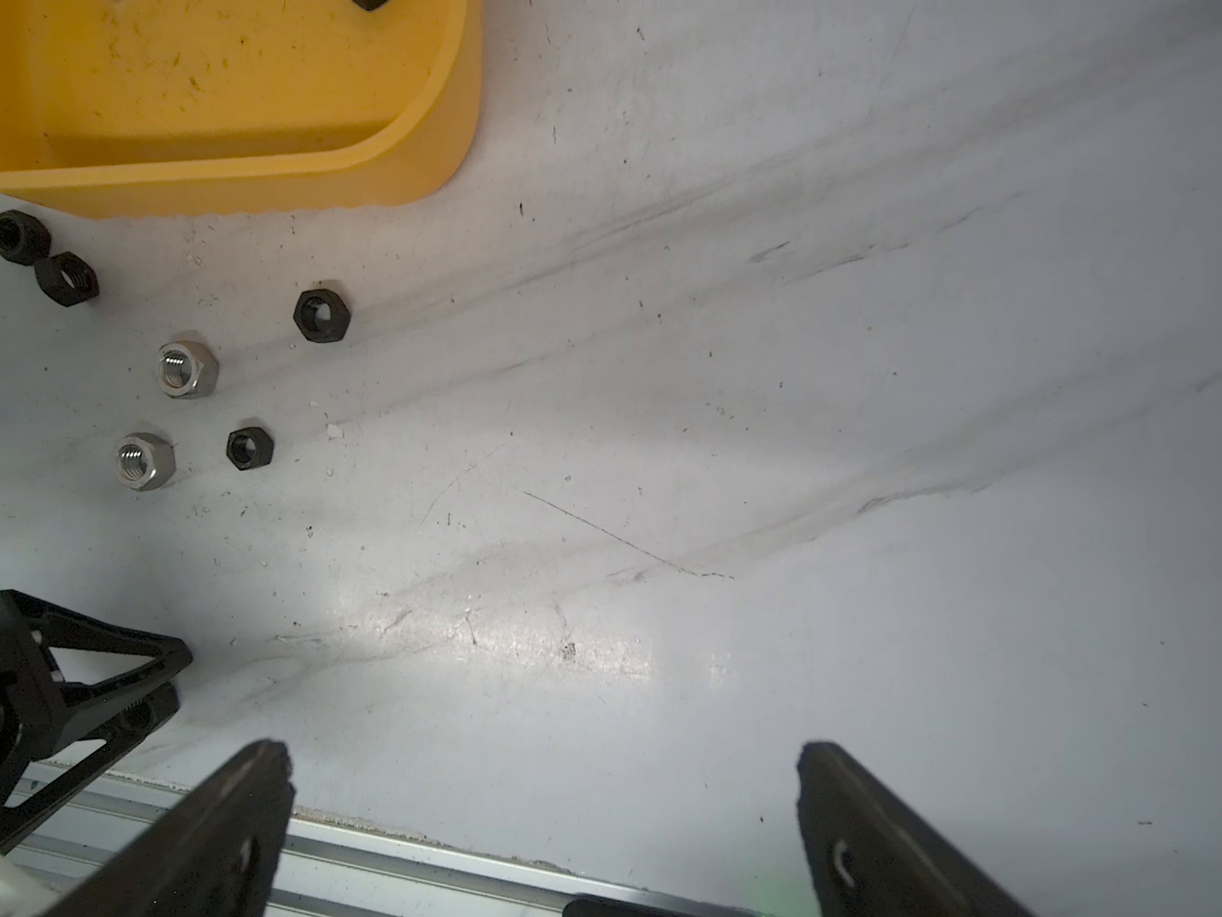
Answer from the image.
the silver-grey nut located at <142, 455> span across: 2.7 centimeters
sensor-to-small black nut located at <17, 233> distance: 26.3 centimeters
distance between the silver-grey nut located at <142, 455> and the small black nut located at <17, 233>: 12.2 centimeters
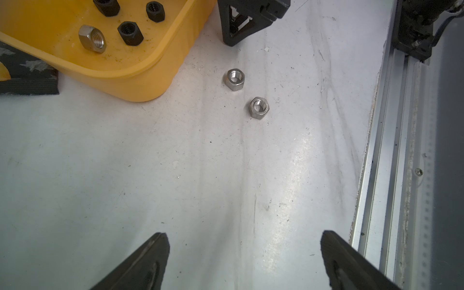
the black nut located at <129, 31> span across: 2.3 centimeters
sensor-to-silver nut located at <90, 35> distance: 18.0 centimeters
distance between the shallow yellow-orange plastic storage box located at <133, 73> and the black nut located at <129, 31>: 11.5 centimeters
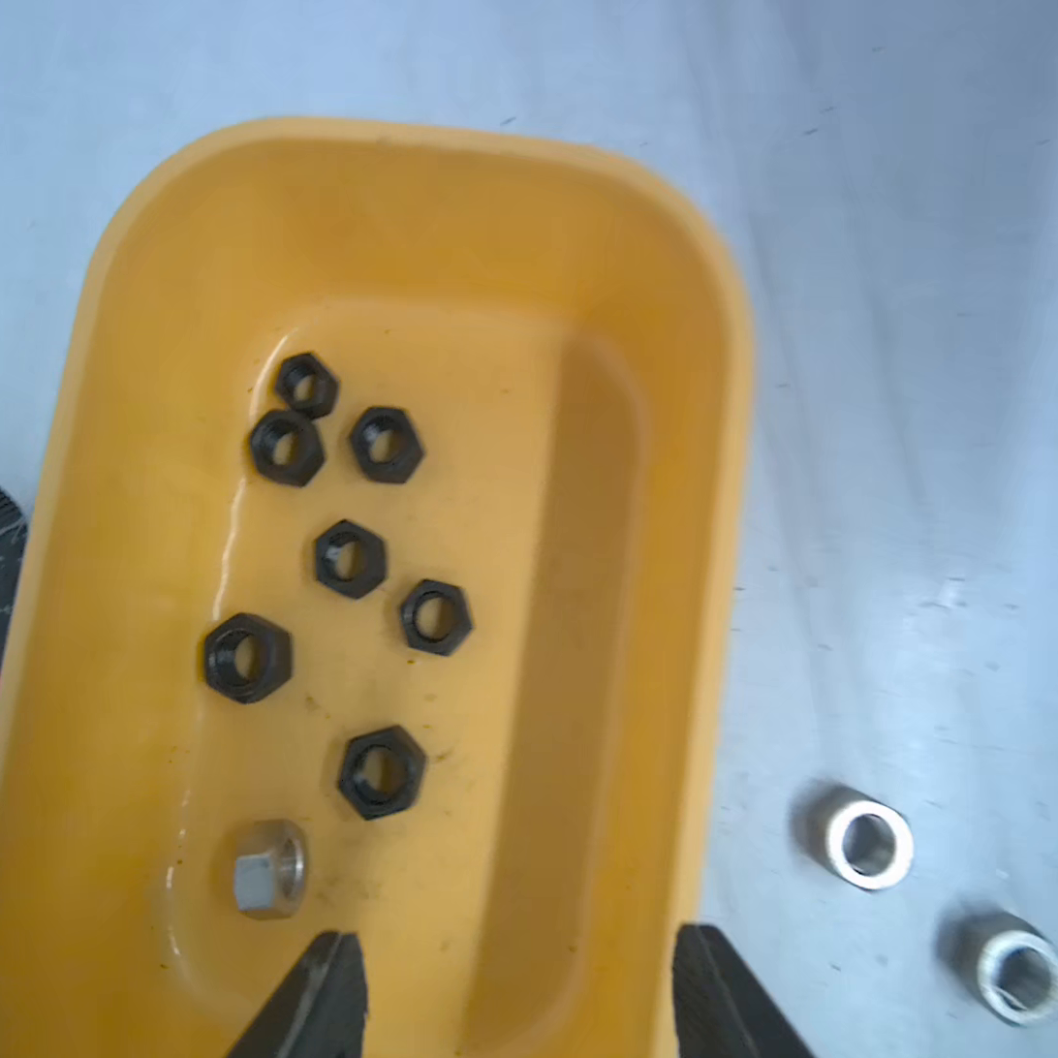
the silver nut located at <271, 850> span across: 2.0 centimeters
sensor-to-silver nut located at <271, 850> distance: 18.8 centimeters
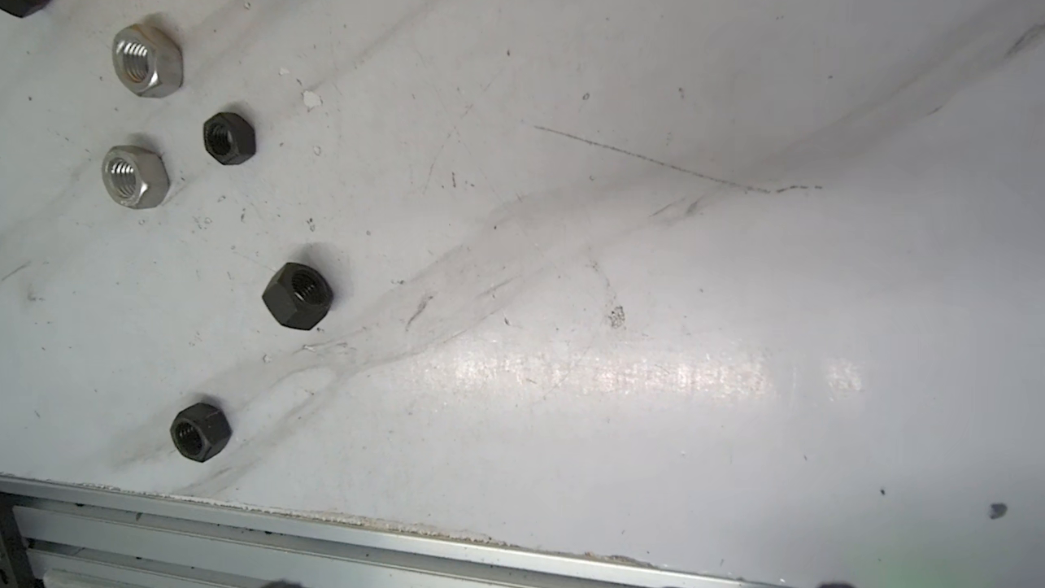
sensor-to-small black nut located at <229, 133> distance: 22.3 centimeters
